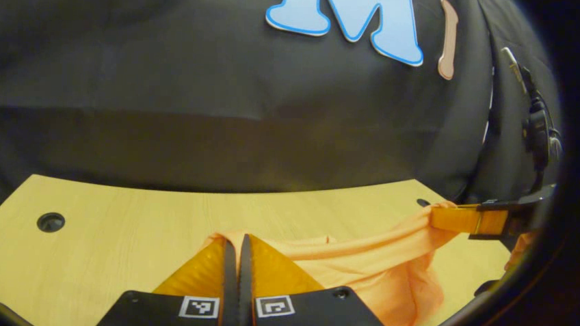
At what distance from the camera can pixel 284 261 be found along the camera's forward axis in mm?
113

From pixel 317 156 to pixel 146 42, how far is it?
0.406m

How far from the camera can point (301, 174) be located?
0.468 meters

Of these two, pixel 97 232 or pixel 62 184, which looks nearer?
pixel 97 232

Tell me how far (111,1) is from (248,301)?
1.548 ft

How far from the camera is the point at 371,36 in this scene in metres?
0.377

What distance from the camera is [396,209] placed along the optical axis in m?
0.508

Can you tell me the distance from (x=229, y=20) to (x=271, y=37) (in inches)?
3.05

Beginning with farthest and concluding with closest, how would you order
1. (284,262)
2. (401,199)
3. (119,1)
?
(401,199)
(119,1)
(284,262)

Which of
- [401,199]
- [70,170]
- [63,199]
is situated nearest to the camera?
[63,199]

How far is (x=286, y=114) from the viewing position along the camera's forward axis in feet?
1.257

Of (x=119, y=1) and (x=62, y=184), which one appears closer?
(x=119, y=1)

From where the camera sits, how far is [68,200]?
0.235 m

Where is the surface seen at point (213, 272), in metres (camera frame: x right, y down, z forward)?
(-0.034, 0.064, 0.092)

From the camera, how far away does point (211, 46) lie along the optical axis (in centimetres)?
28.2

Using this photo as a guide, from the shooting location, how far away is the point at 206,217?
0.346 m

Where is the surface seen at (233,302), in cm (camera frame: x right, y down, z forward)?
(-1.8, 6.6, 7.0)

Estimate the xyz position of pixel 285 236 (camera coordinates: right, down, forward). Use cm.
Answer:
(-0.2, 14.1, 35.6)

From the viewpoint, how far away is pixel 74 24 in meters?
0.158

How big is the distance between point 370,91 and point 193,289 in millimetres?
487

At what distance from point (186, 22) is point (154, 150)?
0.258m

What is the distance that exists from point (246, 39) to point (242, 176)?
0.933 feet

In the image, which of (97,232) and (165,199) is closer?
(97,232)
